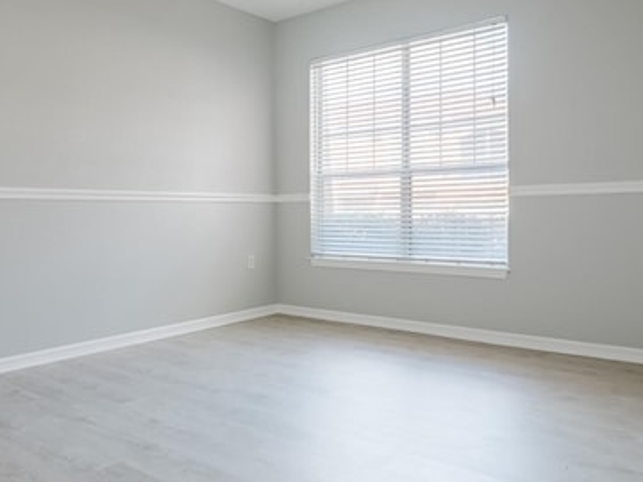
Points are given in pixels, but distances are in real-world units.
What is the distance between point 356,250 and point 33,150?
244cm

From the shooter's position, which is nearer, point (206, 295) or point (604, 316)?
point (604, 316)

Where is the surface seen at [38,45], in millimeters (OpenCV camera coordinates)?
(-1700, -1177, 3274)

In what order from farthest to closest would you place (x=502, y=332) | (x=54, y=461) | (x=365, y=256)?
(x=365, y=256)
(x=502, y=332)
(x=54, y=461)

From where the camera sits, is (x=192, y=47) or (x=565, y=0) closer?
(x=565, y=0)

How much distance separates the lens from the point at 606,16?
3.27 metres

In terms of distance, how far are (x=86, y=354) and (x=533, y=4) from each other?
3.60 metres

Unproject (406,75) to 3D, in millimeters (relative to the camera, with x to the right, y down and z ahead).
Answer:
(636, -1248, 4164)

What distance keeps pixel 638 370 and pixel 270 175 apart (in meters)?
3.13

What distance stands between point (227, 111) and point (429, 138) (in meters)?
1.65

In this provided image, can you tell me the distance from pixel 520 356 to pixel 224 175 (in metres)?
2.58

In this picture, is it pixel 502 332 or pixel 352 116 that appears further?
pixel 352 116

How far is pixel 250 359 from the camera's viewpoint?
338 centimetres

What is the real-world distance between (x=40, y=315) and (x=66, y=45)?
167 centimetres

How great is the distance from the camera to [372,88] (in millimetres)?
4364

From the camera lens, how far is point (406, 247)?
13.9 ft

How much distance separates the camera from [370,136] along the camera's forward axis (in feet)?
14.5

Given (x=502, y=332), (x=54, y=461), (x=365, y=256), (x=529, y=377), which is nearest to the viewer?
(x=54, y=461)

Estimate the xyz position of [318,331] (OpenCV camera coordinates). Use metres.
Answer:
(-0.02, 0.67, 4.21)

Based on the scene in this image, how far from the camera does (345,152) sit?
15.0 feet

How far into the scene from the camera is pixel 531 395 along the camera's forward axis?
8.86 ft

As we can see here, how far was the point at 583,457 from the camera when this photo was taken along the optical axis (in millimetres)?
2030

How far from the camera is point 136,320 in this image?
12.7 feet
